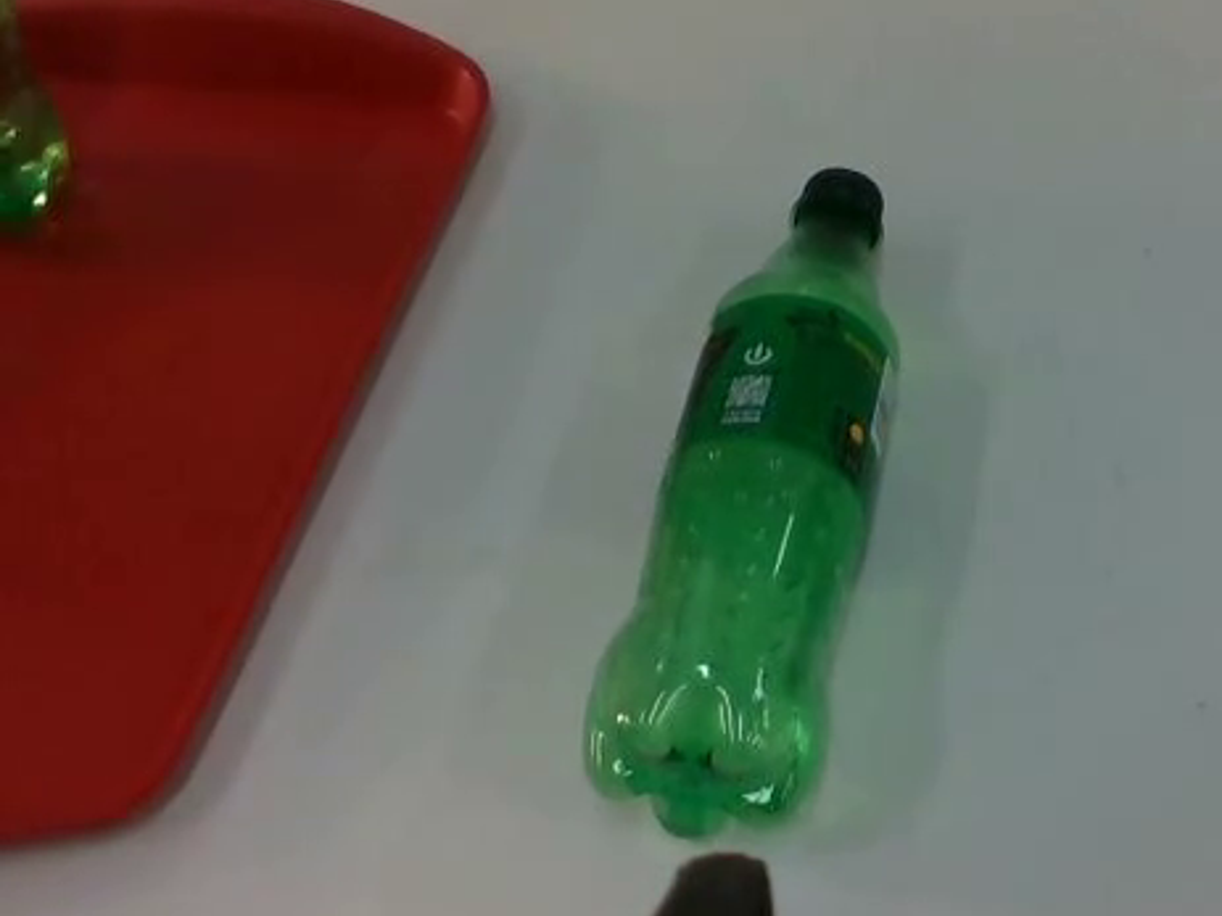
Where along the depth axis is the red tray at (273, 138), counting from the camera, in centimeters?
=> 63.7
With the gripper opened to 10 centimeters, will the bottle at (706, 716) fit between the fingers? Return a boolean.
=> true
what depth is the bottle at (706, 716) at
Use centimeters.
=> 40.9
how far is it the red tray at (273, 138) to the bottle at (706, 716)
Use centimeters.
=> 35.7
